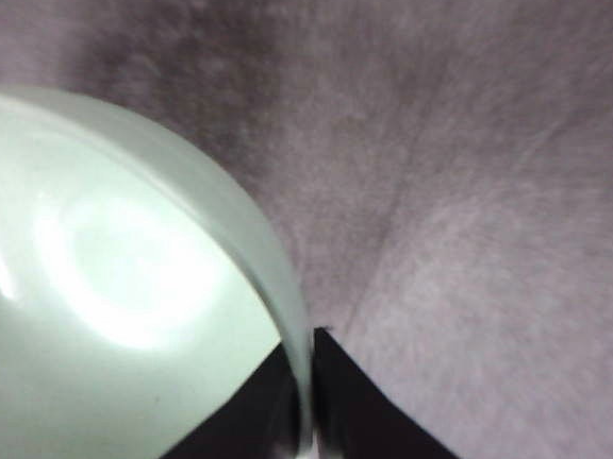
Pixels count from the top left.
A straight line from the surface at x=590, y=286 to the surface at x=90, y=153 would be 16.2 cm long.
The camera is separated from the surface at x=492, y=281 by 16.9 cm.
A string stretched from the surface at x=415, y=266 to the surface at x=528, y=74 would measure 7.1 cm.
